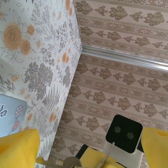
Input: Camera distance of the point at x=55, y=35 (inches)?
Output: Maybe 16.0 inches.
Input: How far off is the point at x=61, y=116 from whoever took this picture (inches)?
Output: Looks like 26.1 inches.
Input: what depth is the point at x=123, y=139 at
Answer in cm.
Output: Approximately 17.9 centimeters.
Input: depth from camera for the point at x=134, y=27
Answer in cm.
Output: Close to 55.7 centimeters.
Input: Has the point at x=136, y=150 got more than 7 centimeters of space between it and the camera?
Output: Yep
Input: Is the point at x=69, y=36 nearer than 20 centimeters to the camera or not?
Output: Nope
